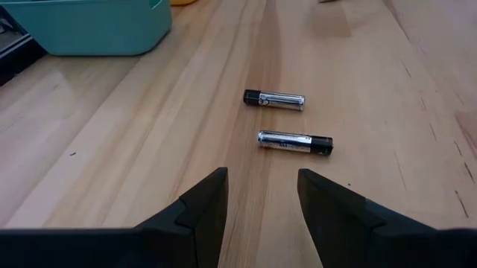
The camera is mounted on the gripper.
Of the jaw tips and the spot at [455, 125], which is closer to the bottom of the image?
the jaw tips
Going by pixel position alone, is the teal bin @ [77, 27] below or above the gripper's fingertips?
above
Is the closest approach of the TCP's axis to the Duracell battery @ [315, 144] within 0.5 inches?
no
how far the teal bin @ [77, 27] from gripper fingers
9.4 inches
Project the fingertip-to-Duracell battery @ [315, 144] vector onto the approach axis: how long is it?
1.2 inches
